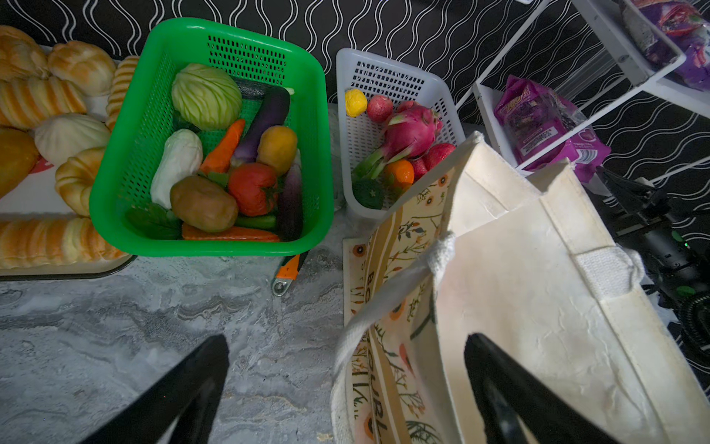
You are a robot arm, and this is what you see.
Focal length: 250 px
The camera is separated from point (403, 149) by 18 in.
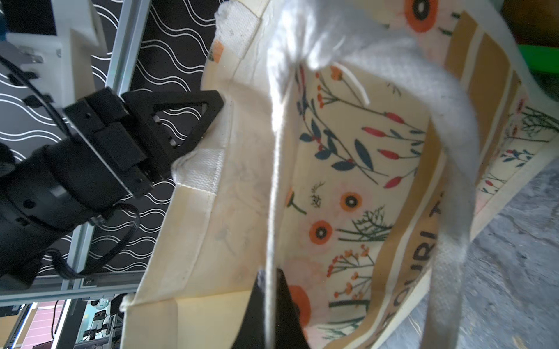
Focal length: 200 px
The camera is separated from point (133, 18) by 11 in.
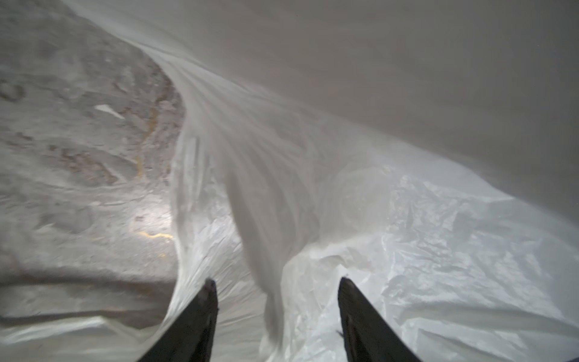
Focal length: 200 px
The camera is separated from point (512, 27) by 6 in.
